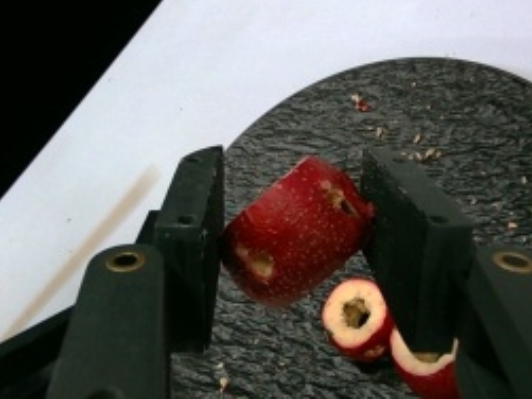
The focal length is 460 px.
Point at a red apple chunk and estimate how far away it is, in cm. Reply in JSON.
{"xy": [293, 232], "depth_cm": 9.0}
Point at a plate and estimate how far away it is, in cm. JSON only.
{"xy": [528, 145], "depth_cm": 18.3}
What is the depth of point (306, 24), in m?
0.355
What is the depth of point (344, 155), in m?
0.244
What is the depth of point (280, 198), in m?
0.092
